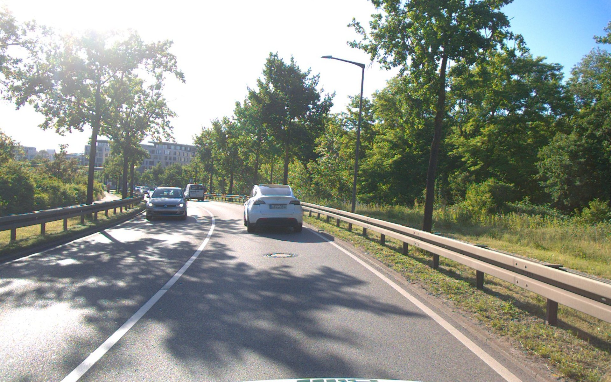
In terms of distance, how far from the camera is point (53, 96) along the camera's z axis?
21.7 metres

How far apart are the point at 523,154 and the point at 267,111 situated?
17.2m

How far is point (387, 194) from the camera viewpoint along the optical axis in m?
41.8

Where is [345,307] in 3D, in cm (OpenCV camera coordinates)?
(46, 149, 670)

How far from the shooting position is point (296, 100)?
110 feet

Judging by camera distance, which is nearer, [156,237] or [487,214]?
[156,237]

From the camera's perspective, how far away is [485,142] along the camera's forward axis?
35511mm

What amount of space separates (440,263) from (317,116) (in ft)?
81.8

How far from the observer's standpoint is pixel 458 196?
34.4 meters

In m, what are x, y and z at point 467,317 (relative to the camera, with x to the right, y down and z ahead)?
(1.86, 1.46, 6.08)

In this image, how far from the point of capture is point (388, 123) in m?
47.0

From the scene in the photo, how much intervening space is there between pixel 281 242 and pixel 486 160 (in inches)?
955

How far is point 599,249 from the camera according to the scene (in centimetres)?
1505

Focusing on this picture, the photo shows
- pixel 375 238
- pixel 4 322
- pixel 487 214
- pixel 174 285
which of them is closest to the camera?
pixel 4 322

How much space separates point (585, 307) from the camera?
461 centimetres

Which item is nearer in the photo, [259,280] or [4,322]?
[4,322]

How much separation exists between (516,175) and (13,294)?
3174 centimetres

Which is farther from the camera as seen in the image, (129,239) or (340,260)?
(129,239)

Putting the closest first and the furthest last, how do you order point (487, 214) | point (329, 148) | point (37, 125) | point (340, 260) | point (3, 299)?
point (3, 299), point (340, 260), point (37, 125), point (487, 214), point (329, 148)

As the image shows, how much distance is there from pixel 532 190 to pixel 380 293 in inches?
1363

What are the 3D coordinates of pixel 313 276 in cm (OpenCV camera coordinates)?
(5, 147, 894)

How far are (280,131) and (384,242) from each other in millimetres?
21875

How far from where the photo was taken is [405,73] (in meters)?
12.5
